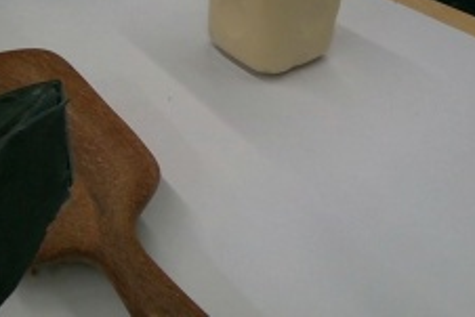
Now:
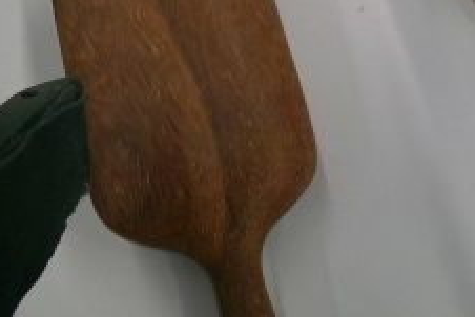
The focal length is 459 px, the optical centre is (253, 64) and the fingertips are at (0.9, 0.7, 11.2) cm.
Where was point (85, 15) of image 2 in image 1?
out of view
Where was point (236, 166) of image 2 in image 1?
[92, 174]
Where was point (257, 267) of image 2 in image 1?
[133, 237]
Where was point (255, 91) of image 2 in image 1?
[92, 130]
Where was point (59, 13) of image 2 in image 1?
out of view
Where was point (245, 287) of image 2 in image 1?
[128, 253]
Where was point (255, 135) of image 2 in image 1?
[101, 153]
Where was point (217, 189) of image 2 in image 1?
[81, 191]
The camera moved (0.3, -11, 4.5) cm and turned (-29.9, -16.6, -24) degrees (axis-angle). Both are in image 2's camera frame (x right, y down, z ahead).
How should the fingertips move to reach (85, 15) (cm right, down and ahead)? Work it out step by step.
Match in image 1: out of view, so can't triangulate
Depth ≈ 15.9 cm
Right of the camera = (x − centre x) × depth ÷ focal length = (85 − 253) × 15.9 ÷ 459 = -5.8 cm
Down from the camera = (y − centre y) × depth ÷ focal length = (15 − 64) × 15.9 ÷ 459 = -1.7 cm
Offset = (right, down, depth) − fingertips = (-5.8, -1.7, 15.9) − (0.9, 0.7, 11.2) = (-6.7, -2.4, 4.7) cm
If I closed now, would that point be between the fingertips? no
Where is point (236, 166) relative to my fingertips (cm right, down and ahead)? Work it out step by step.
Match in image 1: (92, 174)
Lens distortion: small
Corrected for the turn = (92, 174) rotated by (29.9, 16.6, 24) degrees = (247, -113)
Parallax in y = -113 − 166 = -279 px
Pixels from centre = -113 − 64 = -177 px
Depth = (focal length × move down − pixels from centre × move ahead) ÷ parallax = (459 × (-11) − (-177) × 4.5) ÷ (-279) = (-5049 − (-796.5)) ÷ (-279) = -4252.5 ÷ (-279) = 15.2 cm
Right of the camera = (x − centre x) × depth ÷ focal length = (236 − 253) × 15.2 ÷ 459 = -0.6 cm
Down from the camera = (y − centre y) × depth ÷ focal length = (166 − 64) × 15.2 ÷ 459 = 3.4 cm
Offset = (right, down, depth) − fingertips = (-0.6, 3.4, 15.2) − (0.9, 0.7, 11.2) = (-1.5, 2.7, 4.0) cm
If I closed now, would that point be between the fingertips? no
